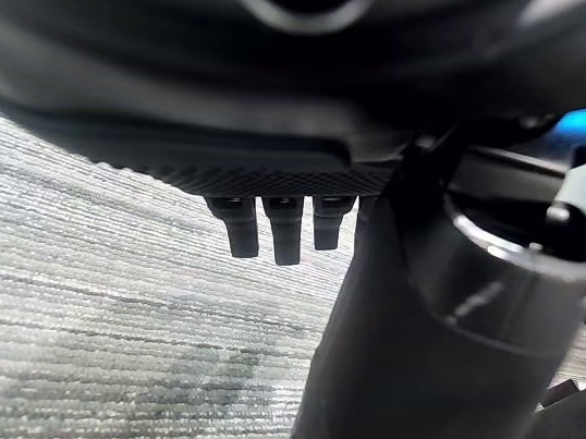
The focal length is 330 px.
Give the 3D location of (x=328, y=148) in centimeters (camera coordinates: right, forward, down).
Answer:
(0.6, 5.8, -1.2)

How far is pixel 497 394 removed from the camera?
0.174 feet

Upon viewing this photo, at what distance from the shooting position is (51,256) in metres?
0.187

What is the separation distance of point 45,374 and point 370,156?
171mm

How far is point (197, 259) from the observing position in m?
0.241

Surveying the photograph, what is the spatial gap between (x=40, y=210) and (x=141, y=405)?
0.125 metres

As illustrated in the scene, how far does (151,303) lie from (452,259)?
0.190 metres

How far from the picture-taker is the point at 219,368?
0.642ft

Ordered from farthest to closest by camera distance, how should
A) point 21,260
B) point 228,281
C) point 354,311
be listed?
point 228,281
point 21,260
point 354,311

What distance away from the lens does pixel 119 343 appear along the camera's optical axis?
0.176 m

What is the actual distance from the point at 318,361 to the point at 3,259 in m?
0.176

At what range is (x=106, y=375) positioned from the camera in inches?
6.42

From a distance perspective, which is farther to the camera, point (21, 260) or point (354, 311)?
point (21, 260)

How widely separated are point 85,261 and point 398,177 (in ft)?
0.638

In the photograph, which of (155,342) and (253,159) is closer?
(253,159)

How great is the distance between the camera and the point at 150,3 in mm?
43

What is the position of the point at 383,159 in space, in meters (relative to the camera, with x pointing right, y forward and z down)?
(0.018, 0.064, -0.012)

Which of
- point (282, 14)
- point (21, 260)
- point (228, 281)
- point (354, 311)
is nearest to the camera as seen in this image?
point (282, 14)

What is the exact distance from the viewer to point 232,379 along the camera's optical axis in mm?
196

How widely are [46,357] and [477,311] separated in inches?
7.13

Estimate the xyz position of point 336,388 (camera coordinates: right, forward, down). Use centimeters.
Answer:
(0.9, 6.9, 3.6)

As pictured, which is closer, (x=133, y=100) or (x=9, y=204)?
(x=133, y=100)

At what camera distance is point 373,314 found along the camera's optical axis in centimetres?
6.0
